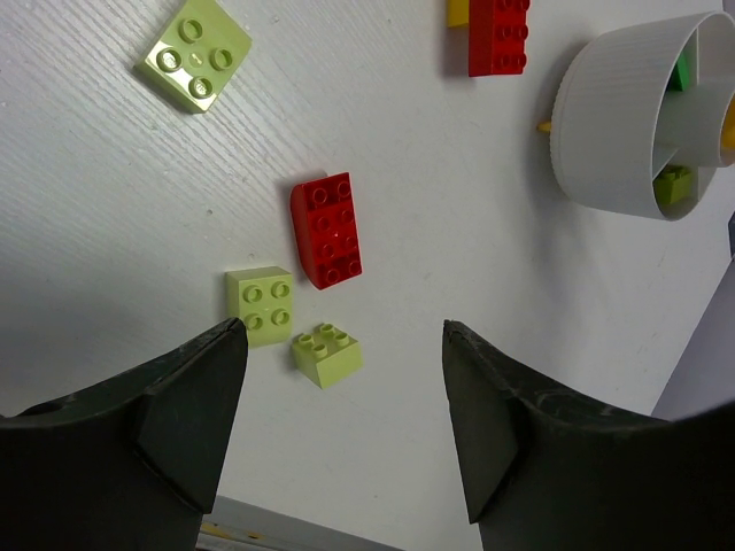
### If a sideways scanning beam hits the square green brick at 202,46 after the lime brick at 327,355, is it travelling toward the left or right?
Left.

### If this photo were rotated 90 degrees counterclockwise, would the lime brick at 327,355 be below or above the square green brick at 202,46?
Above.

